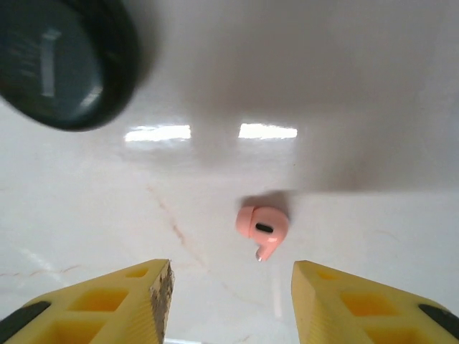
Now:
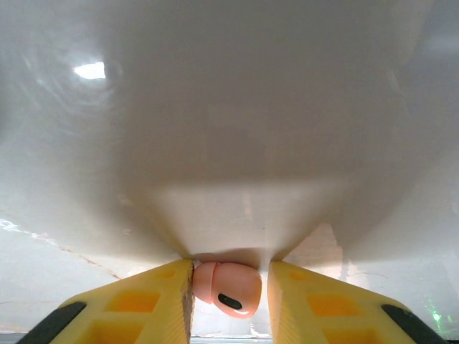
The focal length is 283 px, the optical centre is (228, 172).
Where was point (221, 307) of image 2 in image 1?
[256, 236]
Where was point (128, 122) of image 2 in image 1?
[220, 67]
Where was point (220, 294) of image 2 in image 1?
[257, 224]
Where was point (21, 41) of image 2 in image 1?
[183, 19]
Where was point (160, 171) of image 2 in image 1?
[230, 106]
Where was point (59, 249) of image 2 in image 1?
[142, 190]
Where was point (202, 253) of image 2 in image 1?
[245, 198]
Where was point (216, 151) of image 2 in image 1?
[265, 90]
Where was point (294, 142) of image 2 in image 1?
[310, 82]
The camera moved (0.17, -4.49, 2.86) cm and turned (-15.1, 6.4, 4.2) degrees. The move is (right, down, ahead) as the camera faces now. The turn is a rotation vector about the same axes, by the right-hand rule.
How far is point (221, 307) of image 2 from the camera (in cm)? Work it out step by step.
Match in image 1: (256, 236)
Lens distortion: small
Corrected for the turn = (256, 236) rotated by (15.1, -6.4, -4.2) degrees = (226, 159)
Parallax in y = 159 − 307 = -148 px
Pixels from centre = 159 − 172 = -13 px
Depth = (focal length × move down − pixels from centre × move ahead) ÷ parallax = (283 × (-4.49) − (-13) × 2.86) ÷ (-148) = (-1270.67 − (-37.18)) ÷ (-148) = -1233.49 ÷ (-148) = 8.3 cm
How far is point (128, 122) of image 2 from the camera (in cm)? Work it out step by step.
Match in image 1: (220, 67)
Lens distortion: small
Corrected for the turn = (220, 67) rotated by (15.1, -6.4, -4.2) degrees = (172, -29)
Parallax in y = -29 − 122 = -151 px
Pixels from centre = -29 − 172 = -201 px
Depth = (focal length × move down − pixels from centre × move ahead) ÷ parallax = (283 × (-4.49) − (-201) × 2.86) ÷ (-151) = (-1270.67 − (-574.86)) ÷ (-151) = -695.81 ÷ (-151) = 4.6 cm
